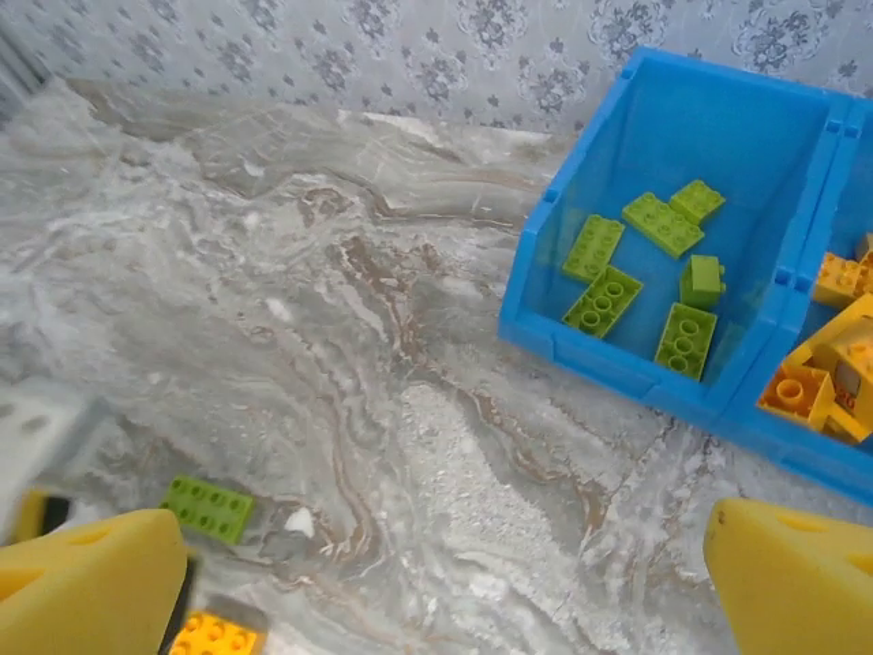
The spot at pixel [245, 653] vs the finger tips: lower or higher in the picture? lower
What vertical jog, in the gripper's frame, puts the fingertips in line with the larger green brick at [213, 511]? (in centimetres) down 19.9 centimetres
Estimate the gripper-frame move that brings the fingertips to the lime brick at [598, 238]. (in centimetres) right 13.4 centimetres / down 5.0 centimetres / forward 36.6 centimetres
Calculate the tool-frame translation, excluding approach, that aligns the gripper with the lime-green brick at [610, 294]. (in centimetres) right 13.1 centimetres / down 7.7 centimetres
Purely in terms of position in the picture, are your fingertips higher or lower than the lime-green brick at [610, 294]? lower
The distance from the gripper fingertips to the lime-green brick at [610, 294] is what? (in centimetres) 34.3 centimetres
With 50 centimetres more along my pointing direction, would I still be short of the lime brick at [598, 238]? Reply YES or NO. NO
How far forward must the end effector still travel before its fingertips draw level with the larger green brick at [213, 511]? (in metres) 0.209 metres
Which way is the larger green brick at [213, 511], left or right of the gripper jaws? left
